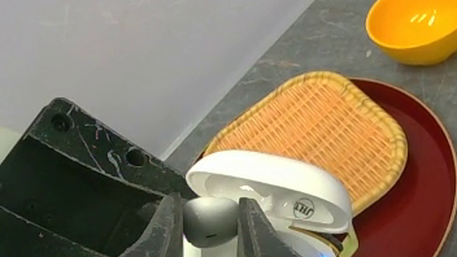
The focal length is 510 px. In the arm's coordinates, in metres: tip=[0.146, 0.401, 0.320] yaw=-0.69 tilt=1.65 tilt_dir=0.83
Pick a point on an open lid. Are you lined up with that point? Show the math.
Open lid: pixel (269, 191)
Going straight down, the gripper lands at: (214, 210)
Gap right in the picture ≈ 0.015 m
Gap up in the picture ≈ 0.006 m
Picture right, in the arm's axes = (cos(yaw), sin(yaw)) = (cos(-0.69), sin(-0.69)) = (0.771, -0.637)
Picture up, in the arm's axes = (-sin(yaw), cos(yaw)) = (0.637, 0.771)
Move = gap right × picture right + gap up × picture up = 0.015 × (0.771, -0.637) + 0.006 × (0.637, 0.771) = (0.015, -0.005) m
New position = tip + move = (0.146, 0.401) + (0.015, -0.005) = (0.161, 0.396) m
Length of the move = √(0.015² + (-0.005)²) = 0.016 m
Lined up (within 0.02 m)? 0.016 < 0.02, so yes
